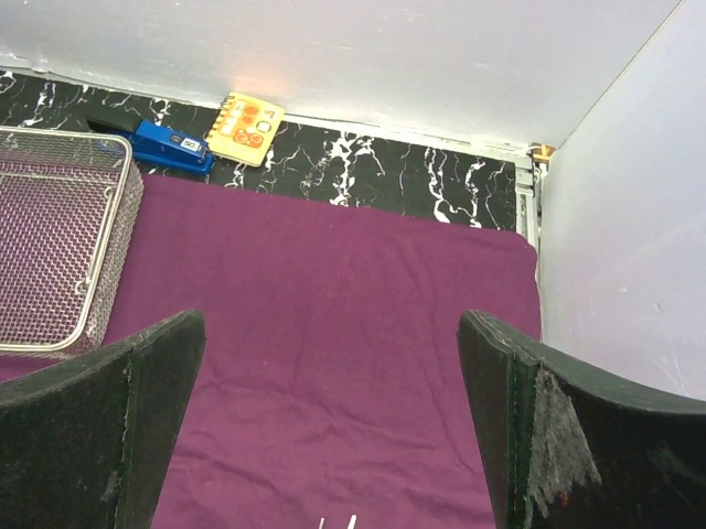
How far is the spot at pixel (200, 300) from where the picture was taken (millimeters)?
491 millimeters
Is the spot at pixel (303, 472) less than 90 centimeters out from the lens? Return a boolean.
true
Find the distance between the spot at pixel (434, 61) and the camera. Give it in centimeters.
53.3 centimeters
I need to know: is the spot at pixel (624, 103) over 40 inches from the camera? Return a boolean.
false
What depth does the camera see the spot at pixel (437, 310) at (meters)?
0.516 meters
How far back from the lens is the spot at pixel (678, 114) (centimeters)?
40.5 centimeters
